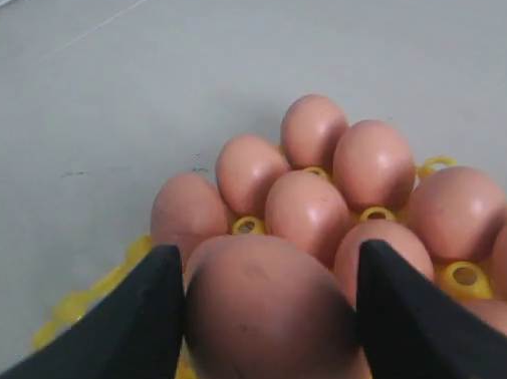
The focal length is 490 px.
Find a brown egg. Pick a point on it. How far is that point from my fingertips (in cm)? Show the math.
Where the fingertips would meet: pixel (268, 280), depth ≈ 12.0 cm
Brown egg: pixel (457, 212), depth ≈ 21.3 cm
Forward = object depth - fingertip depth = 21.3 - 12.0 = 9.3 cm
Right of the fingertips ≈ 8.2 cm
Down from the fingertips ≈ -0.4 cm
Distance = √(forward² + right² + down²) = √(9.3² + 8.2² + (-0.4)²) = 12.4 cm
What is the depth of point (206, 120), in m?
0.432
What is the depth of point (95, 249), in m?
0.358
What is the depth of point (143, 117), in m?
0.465
